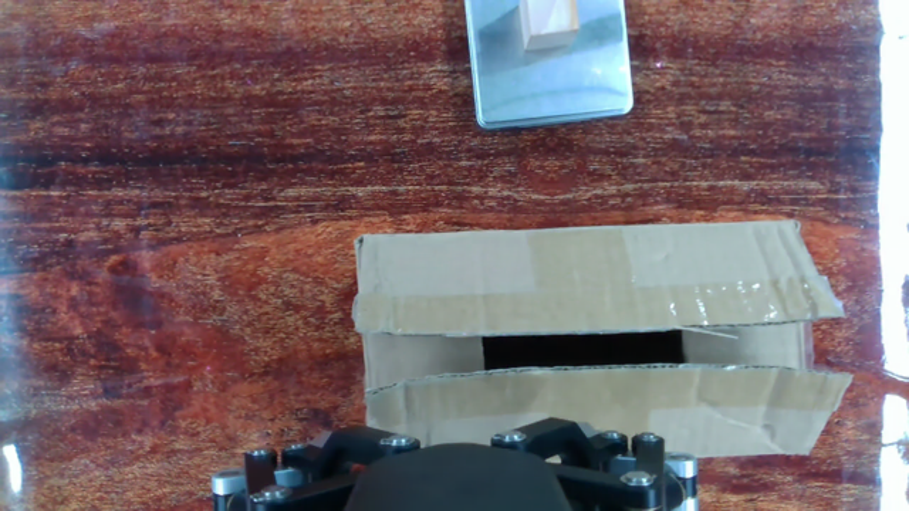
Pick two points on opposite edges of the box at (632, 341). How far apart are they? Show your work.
Actual span ~ 20.8 cm
Endpoints: (363, 349), (809, 337)
Span in pixels = sqrt((809 - 363)**2 + (349 - 337)**2) = 446 px
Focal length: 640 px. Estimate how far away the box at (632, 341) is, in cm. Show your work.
Depth = focal length * actual span / span in pixels = 640 * 20.8 / 446 = 29.8 cm
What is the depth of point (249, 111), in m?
0.443
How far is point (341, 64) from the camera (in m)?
0.443
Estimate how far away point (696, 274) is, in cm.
28.9
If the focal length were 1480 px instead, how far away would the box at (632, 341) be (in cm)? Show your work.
Depth = focal length * actual span / span in pixels = 1480 * 20.8 / 446 = 69.0 cm
